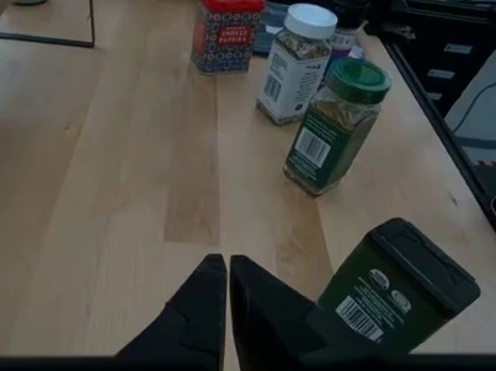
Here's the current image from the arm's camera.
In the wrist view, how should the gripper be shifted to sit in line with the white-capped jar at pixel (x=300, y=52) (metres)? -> 0.086 meters right, 0.063 meters up
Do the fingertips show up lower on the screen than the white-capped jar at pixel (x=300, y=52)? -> yes
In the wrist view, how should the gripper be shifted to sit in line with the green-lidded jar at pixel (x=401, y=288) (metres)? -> 0.102 meters right, 0.059 meters down
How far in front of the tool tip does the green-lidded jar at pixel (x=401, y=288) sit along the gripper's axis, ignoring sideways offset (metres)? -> 0.088 meters
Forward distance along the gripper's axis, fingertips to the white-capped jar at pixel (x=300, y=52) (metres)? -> 0.286 meters
